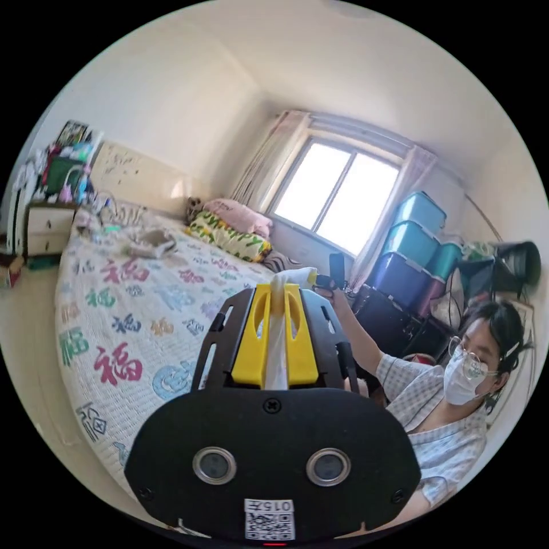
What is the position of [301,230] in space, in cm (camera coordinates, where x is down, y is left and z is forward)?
(-60.6, -29.4, 191.8)

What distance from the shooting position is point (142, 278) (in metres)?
0.48

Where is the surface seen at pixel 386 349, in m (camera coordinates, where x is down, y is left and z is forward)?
(0.554, -0.874, 1.028)

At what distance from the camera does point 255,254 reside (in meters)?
1.52

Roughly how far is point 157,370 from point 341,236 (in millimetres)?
2073

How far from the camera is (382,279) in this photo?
3.600 feet

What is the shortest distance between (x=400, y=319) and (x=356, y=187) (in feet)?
5.61

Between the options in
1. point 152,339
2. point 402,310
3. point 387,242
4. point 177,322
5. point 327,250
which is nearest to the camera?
point 152,339

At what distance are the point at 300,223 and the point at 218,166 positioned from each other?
58.88 inches

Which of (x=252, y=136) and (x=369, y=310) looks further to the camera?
(x=252, y=136)

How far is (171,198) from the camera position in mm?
1609

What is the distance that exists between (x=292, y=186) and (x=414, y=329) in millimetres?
2277

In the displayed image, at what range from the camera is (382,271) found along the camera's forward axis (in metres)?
1.16

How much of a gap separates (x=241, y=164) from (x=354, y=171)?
1686mm

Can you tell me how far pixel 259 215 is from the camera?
69.91 inches

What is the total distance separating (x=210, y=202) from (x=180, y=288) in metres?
1.57

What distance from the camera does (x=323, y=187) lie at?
1945 millimetres

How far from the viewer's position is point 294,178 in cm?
209.5

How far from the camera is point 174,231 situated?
1236mm

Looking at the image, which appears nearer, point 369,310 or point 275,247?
point 369,310

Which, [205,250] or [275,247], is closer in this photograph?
[205,250]

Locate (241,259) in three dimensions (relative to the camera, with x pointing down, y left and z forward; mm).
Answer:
(-185, 343, 1478)

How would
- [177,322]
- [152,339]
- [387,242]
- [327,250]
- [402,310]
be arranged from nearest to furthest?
[152,339] < [177,322] < [402,310] < [387,242] < [327,250]
